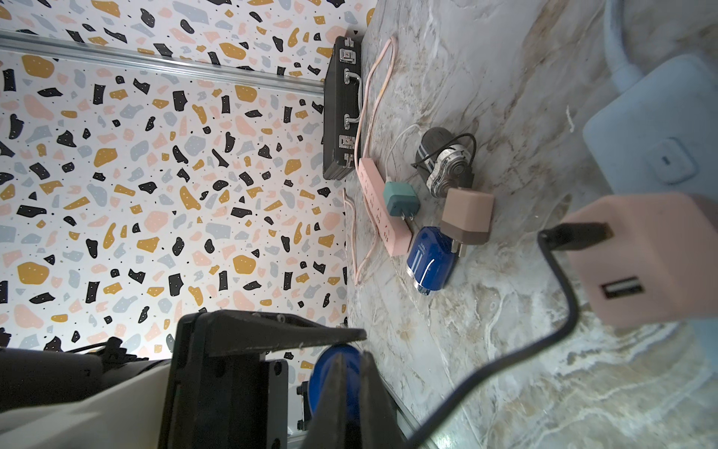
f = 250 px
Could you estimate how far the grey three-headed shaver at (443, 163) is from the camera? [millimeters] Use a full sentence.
Relative to the camera, the grey three-headed shaver at (443, 163) sits at a depth of 251 millimeters.

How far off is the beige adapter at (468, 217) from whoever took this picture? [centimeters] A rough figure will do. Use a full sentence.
The beige adapter at (468, 217) has a depth from the camera of 22 centimeters.

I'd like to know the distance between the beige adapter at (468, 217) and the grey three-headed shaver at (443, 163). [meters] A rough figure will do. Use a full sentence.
Measured in 3D, the distance from the beige adapter at (468, 217) to the grey three-headed shaver at (443, 163) is 0.06 meters.

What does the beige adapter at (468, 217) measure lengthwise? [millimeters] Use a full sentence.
Along its longest axis, the beige adapter at (468, 217) measures 63 millimeters.

